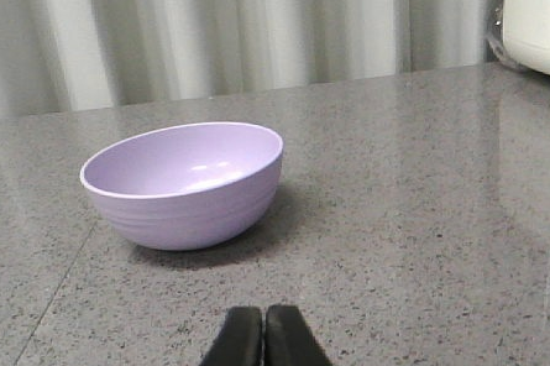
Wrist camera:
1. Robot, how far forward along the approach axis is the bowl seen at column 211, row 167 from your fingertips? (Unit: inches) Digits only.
13.4
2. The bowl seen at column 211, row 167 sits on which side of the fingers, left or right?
left
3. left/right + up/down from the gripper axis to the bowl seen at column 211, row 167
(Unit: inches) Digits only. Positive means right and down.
(-1.5, 2.9)
